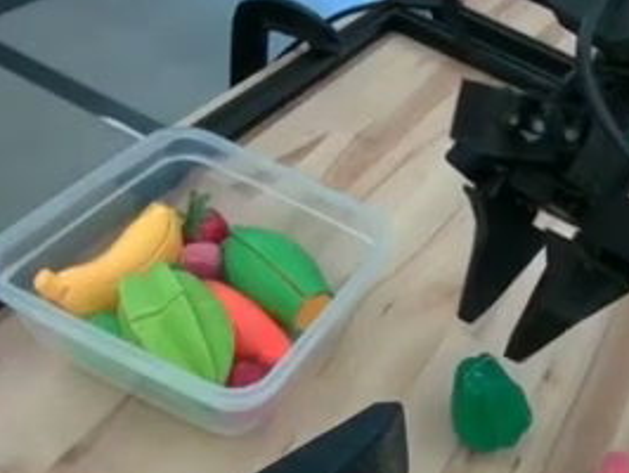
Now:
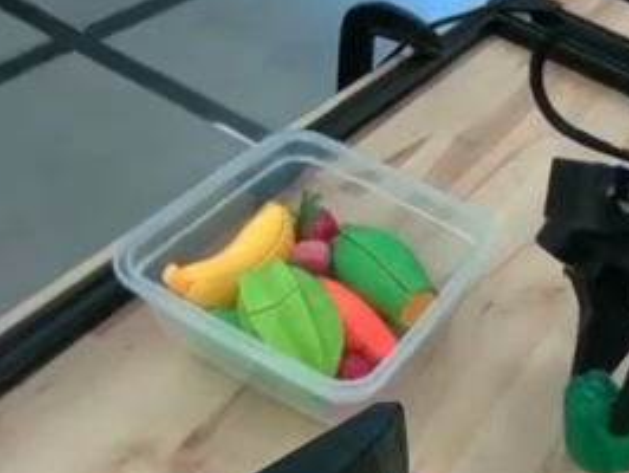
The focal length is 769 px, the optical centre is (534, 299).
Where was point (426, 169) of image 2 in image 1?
[323, 168]
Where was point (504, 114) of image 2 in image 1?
[405, 112]
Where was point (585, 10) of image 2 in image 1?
[486, 7]
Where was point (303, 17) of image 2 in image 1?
[195, 10]
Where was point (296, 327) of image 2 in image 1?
[182, 334]
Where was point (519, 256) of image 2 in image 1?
[419, 257]
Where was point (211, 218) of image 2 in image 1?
[88, 220]
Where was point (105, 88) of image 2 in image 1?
out of view
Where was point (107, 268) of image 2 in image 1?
out of view
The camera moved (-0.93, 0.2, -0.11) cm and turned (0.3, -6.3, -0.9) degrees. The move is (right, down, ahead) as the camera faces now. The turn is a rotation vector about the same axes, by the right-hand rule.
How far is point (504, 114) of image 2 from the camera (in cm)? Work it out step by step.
Match in image 1: (405, 112)
Lens distortion: small
Without the rotation = (405, 112) rotated by (-0.3, 6.3, 0.9) degrees = (494, 117)
Parallax in x = 494 − 504 = -10 px
Pixels from centre = 494 − 534 = -40 px
Depth = (focal length × move right − pixels from centre × move ahead) / parallax = (769 × (-0.93) − (-40) × (-0.11)) / (-10) = (-715.17 − 4.4) / (-10) = -719.57 / (-10) = 72.0 cm
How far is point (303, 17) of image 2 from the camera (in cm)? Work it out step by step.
Match in image 1: (195, 10)
Lens distortion: small
Without the rotation = (195, 10) rotated by (-0.3, 6.3, 0.9) degrees = (296, 22)
Parallax in x = 296 − 303 = -7 px, too small to triangulate
Estimated depth ≈ 233.9 cm
